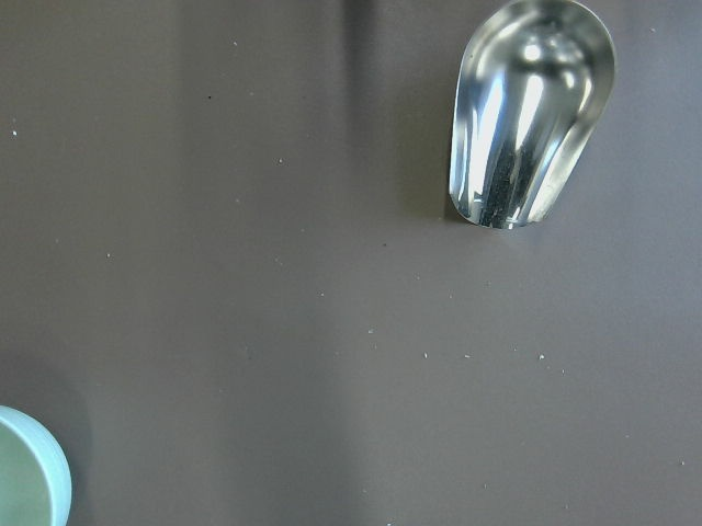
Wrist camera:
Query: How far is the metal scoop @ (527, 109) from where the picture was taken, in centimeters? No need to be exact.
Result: It's roughly 33 centimeters from the lens.
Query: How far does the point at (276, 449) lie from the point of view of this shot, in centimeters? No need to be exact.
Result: Roughly 36 centimeters.
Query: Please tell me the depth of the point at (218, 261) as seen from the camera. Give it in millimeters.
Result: About 365 millimeters.
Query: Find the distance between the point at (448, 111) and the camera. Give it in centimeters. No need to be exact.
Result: 36 centimeters from the camera.
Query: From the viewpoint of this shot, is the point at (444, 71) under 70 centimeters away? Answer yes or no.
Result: yes
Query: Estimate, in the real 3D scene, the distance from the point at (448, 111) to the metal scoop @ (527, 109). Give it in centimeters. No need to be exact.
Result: About 5 centimeters apart.
